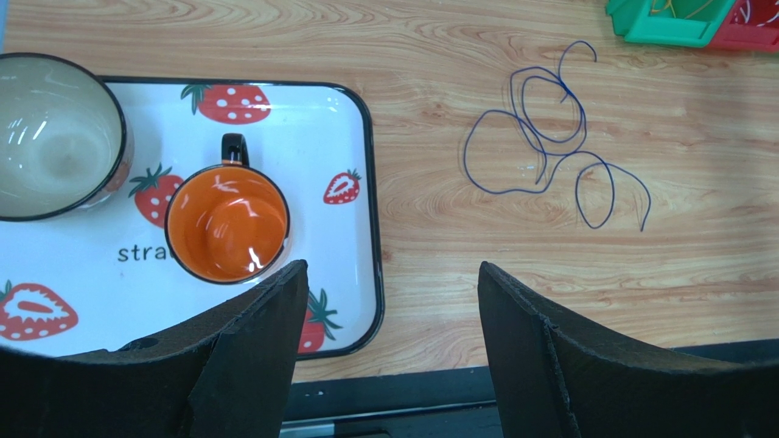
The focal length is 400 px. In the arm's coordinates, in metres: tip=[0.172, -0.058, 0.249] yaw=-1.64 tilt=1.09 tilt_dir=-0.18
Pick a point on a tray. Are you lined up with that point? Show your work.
Tray: at (356, 237)
Where the gripper would land if lowered straight down: (343, 290)
Error right in the image ≈ 0.010 m
Error up in the image ≈ 0.052 m
Image right, in the arm's axes = (cos(yaw), sin(yaw)) = (cos(-1.64), sin(-1.64)) = (-0.069, -0.998)
Image up, in the arm's axes = (-sin(yaw), cos(yaw)) = (0.998, -0.069)
Move = error right × image right + error up × image up = 0.010 × (-0.069, -0.998) + 0.052 × (0.998, -0.069) = (0.051, -0.014) m
Target = tip + move = (0.172, -0.058) + (0.051, -0.014) = (0.223, -0.072) m
Length of the move = √(0.051² + (-0.014)²) = 0.053 m
Lined up (within 0.02 m)? 0.053 ≥ 0.02, so no
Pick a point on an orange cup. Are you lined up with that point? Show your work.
Orange cup: at (229, 224)
Where the gripper would land if lowered straight down: (343, 290)
Error right in the image ≈ -0.108 m
Error up in the image ≈ 0.058 m
Image right, in the arm's axes = (cos(yaw), sin(yaw)) = (cos(-1.64), sin(-1.64)) = (-0.069, -0.998)
Image up, in the arm's axes = (-sin(yaw), cos(yaw)) = (0.998, -0.069)
Move = error right × image right + error up × image up = -0.108 × (-0.069, -0.998) + 0.058 × (0.998, -0.069) = (0.065, 0.104) m
Target = tip + move = (0.172, -0.058) + (0.065, 0.104) = (0.237, 0.046) m
Length of the move = √(0.065² + 0.104²) = 0.123 m
Lined up (within 0.02 m)? 0.123 ≥ 0.02, so no
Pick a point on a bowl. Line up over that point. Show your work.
Bowl: at (50, 137)
Where the gripper would land if lowered straight down: (343, 290)
Error right in the image ≈ -0.256 m
Error up in the image ≈ 0.123 m
Image right, in the arm's axes = (cos(yaw), sin(yaw)) = (cos(-1.64), sin(-1.64)) = (-0.069, -0.998)
Image up, in the arm's axes = (-sin(yaw), cos(yaw)) = (0.998, -0.069)
Move = error right × image right + error up × image up = -0.256 × (-0.069, -0.998) + 0.123 × (0.998, -0.069) = (0.140, 0.247) m
Target = tip + move = (0.172, -0.058) + (0.140, 0.247) = (0.312, 0.189) m
Length of the move = √(0.140² + 0.247²) = 0.284 m
Already lined up (within 0.02 m)? 0.284 ≥ 0.02, so no
